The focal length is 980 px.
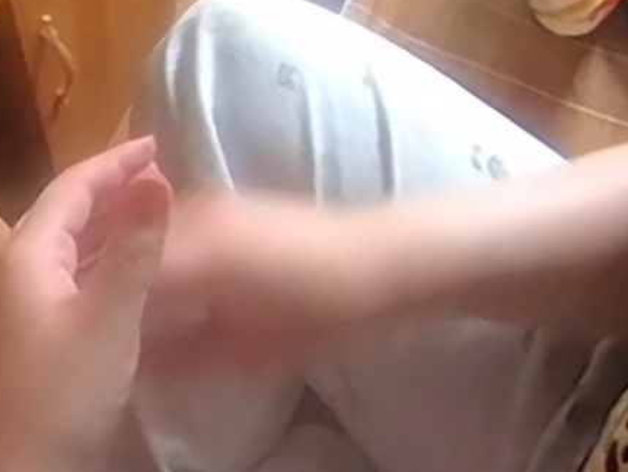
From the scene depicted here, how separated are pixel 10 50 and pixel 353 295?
0.443m

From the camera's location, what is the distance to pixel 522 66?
33.40 inches

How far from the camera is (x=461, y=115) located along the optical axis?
60.3 centimetres

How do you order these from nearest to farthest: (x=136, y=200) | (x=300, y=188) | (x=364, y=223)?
(x=136, y=200), (x=364, y=223), (x=300, y=188)

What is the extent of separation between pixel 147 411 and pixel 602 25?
539 mm

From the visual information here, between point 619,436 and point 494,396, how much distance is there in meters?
0.181

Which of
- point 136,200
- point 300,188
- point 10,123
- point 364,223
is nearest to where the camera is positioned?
point 136,200

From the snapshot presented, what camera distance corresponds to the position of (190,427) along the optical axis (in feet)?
1.929

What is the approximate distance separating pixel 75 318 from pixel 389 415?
11.67 inches

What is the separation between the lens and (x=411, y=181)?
1.866ft

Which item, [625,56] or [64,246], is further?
[625,56]

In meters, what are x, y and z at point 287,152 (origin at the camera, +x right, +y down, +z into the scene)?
(-0.015, -0.047, 0.558)

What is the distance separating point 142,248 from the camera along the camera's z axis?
1.130 ft

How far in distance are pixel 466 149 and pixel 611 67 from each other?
0.318 metres

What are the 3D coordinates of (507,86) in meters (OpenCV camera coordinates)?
(0.160, -0.126, 0.844)

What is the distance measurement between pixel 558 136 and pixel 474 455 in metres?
0.349

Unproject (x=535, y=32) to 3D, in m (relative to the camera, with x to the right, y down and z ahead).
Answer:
(0.187, -0.175, 0.864)

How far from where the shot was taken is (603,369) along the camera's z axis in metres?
0.531

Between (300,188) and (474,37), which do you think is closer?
(300,188)

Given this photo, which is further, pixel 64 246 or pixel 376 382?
pixel 376 382

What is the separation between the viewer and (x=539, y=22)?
0.859m

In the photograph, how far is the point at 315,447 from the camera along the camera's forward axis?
0.608 m

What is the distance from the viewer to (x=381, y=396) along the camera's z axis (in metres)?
0.591
